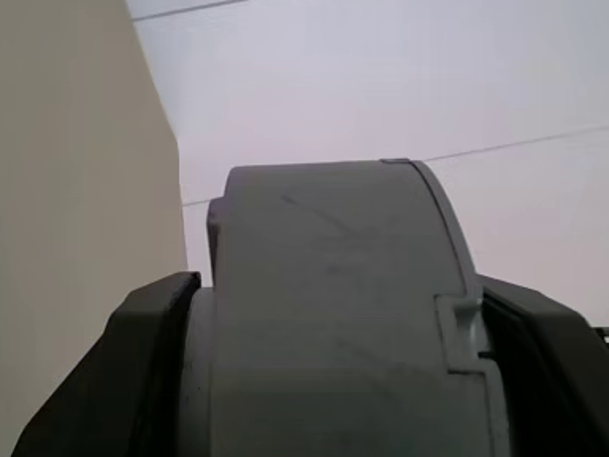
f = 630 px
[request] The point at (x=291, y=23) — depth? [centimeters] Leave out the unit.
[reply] 64.0
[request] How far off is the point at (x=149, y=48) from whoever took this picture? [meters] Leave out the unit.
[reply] 0.633
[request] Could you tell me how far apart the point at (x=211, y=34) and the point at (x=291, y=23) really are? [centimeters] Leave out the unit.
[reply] 8.1
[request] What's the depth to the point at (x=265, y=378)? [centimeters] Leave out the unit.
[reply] 6.6
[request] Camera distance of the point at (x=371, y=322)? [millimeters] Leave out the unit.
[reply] 72
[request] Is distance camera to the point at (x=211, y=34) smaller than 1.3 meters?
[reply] Yes.
